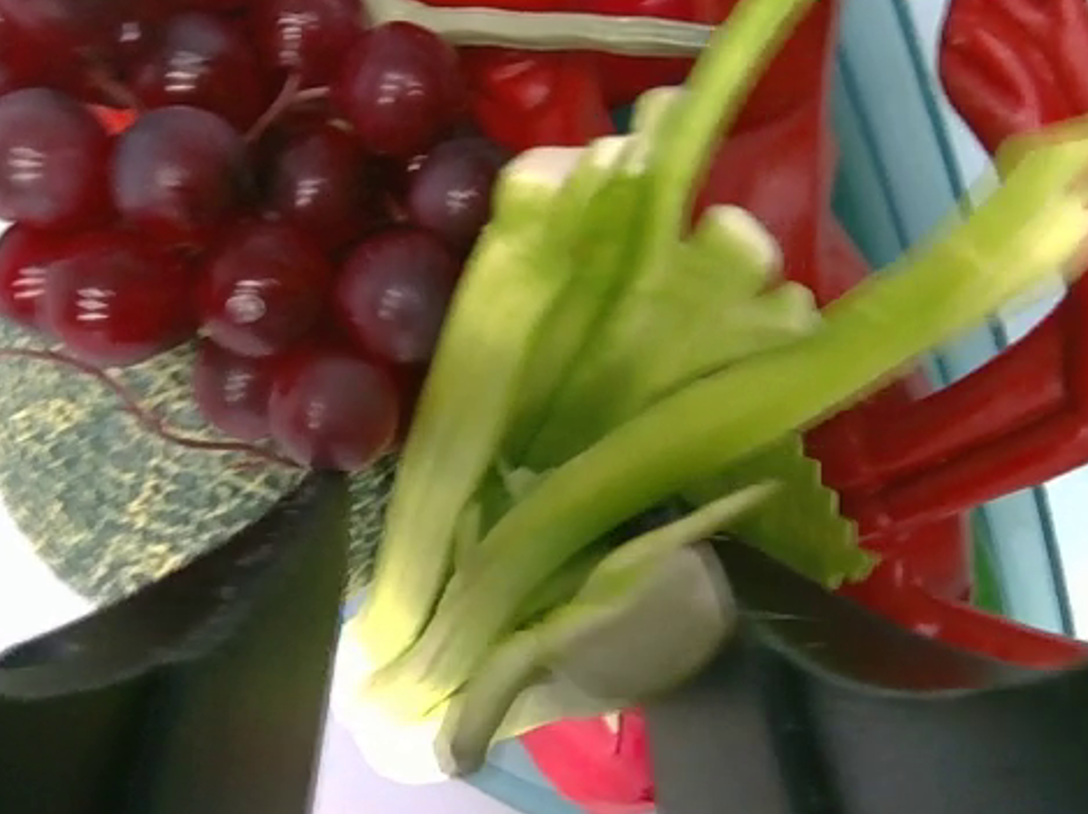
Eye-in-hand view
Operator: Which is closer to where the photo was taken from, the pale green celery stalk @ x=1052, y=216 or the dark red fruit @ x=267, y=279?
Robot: pale green celery stalk
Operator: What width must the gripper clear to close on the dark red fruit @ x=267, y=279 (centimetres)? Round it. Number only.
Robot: 2
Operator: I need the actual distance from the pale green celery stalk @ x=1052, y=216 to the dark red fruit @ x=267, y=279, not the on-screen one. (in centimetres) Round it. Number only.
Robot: 10
